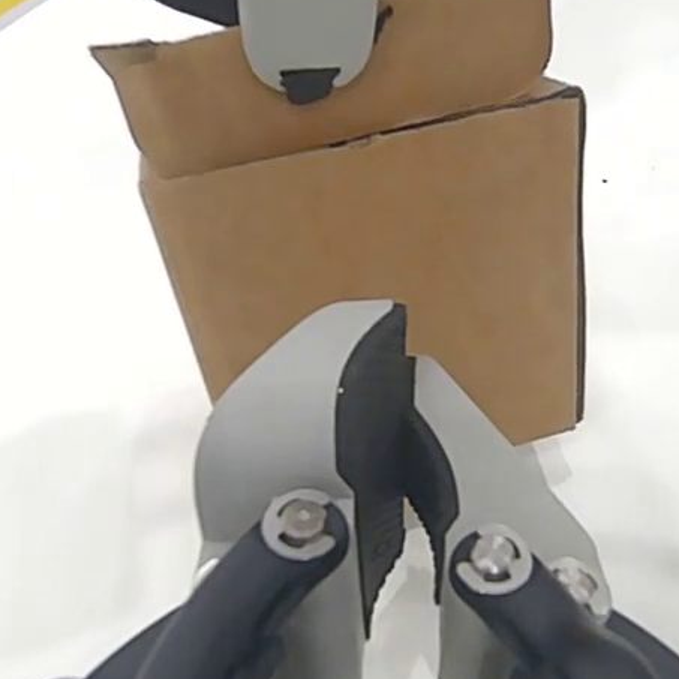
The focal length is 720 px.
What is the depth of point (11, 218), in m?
0.285
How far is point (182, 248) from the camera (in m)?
0.141
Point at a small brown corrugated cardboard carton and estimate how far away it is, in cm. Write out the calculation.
Position in the image: (429, 183)
Edge pixels: (170, 274), (578, 190)
Span in pixels = sqrt((578 - 170)^2 + (274 - 190)^2) = 417 px
Physical span ≈ 8.6 cm
Distance = focal length * physical span / span in pixels = 720 * 8.6 / 417 = 14.8 cm
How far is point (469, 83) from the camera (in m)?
0.138
